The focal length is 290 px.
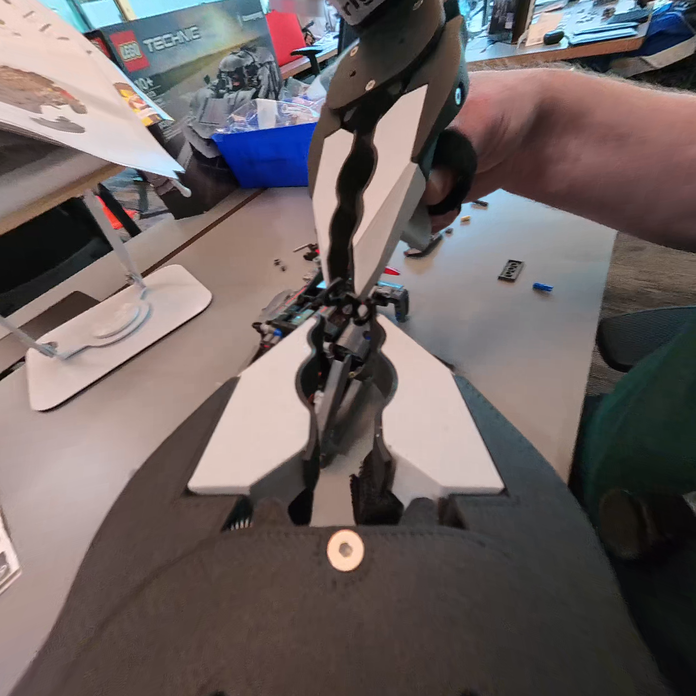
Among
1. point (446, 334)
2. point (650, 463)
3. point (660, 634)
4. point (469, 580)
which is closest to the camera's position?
point (469, 580)

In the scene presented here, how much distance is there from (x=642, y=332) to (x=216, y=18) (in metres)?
0.83

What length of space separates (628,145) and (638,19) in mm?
1730

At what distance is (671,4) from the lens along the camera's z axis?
115.2 centimetres

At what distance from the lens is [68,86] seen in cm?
30.8

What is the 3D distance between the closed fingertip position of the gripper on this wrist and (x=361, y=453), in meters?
0.12

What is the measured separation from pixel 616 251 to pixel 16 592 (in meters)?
1.89

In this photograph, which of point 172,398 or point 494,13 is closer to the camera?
point 172,398

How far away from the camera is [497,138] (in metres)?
0.18

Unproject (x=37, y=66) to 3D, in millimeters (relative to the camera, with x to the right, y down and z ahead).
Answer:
(-318, -289, 299)

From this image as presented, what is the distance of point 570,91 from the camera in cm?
18.6

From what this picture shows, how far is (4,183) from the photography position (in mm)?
245

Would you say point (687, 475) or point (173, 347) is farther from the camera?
point (173, 347)

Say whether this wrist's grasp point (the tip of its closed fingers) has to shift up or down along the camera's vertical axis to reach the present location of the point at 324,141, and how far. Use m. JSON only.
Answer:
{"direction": "up", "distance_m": 0.107}

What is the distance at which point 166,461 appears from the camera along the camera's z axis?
6.8 centimetres

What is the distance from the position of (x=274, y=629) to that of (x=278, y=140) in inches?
24.91

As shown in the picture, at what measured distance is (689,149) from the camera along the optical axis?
18.8cm

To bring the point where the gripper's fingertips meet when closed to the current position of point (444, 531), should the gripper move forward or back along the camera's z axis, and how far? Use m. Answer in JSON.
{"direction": "back", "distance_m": 0.100}

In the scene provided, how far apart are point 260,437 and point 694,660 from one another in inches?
7.54

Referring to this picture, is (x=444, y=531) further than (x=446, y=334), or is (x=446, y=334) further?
(x=446, y=334)

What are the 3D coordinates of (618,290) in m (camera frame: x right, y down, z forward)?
(1.077, -0.230, 1.162)

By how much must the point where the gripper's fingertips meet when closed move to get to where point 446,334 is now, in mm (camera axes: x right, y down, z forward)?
(92, 3, 122)

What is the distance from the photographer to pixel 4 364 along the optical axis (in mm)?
391

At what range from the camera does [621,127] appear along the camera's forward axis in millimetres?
191

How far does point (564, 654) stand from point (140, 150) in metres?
0.45

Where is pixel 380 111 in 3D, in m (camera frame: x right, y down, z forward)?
(0.018, -0.131, 0.162)

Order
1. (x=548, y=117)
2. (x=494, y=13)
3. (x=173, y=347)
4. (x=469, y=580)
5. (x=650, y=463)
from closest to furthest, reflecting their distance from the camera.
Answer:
1. (x=469, y=580)
2. (x=650, y=463)
3. (x=548, y=117)
4. (x=173, y=347)
5. (x=494, y=13)
